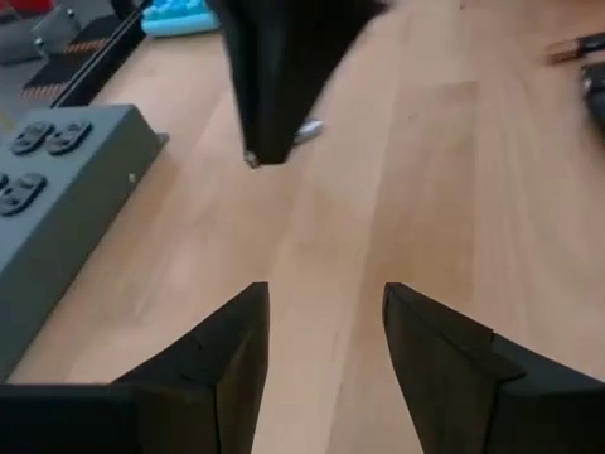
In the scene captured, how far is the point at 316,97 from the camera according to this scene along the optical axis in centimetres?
16.9

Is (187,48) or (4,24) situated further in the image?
(4,24)

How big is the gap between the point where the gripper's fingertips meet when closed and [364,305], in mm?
76

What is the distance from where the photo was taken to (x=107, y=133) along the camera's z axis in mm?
265

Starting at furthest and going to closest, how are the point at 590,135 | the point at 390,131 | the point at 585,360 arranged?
the point at 390,131 > the point at 590,135 > the point at 585,360

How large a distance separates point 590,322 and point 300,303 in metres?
0.115

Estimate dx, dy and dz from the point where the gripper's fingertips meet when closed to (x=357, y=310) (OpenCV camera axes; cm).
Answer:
(1.6, 1.7, 7.1)

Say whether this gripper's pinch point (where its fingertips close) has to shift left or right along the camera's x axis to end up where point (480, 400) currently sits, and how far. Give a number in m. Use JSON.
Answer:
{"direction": "right", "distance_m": 0.019}

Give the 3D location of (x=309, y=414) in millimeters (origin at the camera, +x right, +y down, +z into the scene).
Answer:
(3, 74, 160)

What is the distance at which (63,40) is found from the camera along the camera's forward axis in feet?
11.490

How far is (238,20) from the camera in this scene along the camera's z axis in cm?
15.9

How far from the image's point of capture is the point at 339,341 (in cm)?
17.5

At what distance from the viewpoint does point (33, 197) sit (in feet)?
0.791

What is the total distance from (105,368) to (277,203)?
12.5 cm

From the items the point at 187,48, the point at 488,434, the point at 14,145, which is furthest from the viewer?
the point at 187,48

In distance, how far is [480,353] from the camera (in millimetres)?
68

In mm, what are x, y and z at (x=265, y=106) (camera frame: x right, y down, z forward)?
(-15, -49, 166)

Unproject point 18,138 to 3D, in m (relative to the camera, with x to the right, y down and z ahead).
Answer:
(-0.206, -0.065, 0.292)

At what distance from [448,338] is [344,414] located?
0.098 m

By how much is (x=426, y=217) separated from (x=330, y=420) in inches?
4.06

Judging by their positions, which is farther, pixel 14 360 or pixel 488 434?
pixel 14 360

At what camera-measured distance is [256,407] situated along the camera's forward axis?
8.7 centimetres

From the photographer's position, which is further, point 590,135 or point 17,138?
point 17,138

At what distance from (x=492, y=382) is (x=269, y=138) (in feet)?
0.440

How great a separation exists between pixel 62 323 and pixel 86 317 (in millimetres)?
16

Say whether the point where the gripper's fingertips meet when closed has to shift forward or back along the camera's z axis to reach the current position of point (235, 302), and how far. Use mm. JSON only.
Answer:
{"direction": "back", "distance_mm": 19}

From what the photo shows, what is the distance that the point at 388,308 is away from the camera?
0.106 m
